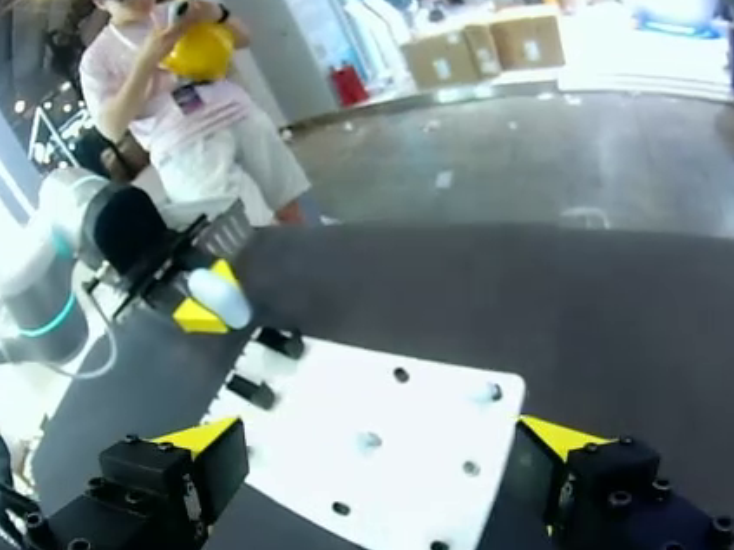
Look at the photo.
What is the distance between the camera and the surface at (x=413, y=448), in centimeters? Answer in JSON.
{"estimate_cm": 25.0}
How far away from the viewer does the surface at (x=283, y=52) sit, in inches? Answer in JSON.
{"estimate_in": 121.4}
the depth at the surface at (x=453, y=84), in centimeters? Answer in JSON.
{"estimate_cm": 275.0}
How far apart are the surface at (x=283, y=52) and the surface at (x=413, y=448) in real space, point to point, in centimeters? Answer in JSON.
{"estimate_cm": 376.7}
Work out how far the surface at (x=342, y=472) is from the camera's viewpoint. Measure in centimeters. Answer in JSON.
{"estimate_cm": 25.8}
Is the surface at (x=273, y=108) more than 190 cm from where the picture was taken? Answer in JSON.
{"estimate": true}
